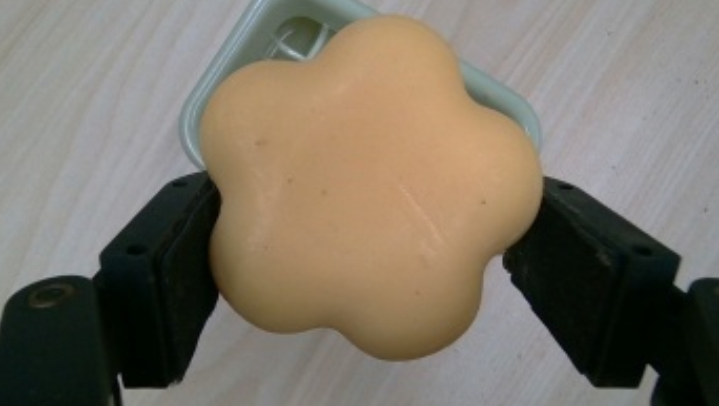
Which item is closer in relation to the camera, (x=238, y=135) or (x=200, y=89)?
(x=238, y=135)

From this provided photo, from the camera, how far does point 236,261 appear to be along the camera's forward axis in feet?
0.255

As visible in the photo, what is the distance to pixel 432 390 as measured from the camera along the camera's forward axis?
18.9cm

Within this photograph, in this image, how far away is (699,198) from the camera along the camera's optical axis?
202mm

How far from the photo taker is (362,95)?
80mm

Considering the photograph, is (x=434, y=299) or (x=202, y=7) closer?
(x=434, y=299)

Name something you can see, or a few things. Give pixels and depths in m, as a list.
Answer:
- pale green slotted soap dish [251,47]: 0.174 m
- orange flower-shaped soap [371,181]: 0.078 m

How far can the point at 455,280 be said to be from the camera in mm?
75

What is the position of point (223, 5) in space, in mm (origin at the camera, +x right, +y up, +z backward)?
(-62, 91, -205)

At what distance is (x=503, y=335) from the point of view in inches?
7.58

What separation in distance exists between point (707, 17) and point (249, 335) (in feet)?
0.811

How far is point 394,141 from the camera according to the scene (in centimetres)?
7.9

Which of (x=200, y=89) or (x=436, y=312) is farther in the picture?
(x=200, y=89)

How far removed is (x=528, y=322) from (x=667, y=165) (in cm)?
9.2

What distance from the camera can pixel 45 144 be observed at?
0.640 feet

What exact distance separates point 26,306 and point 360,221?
5.1 cm

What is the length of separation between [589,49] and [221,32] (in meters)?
0.166

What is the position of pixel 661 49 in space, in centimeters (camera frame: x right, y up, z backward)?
(13.5, 6.9, -20.9)
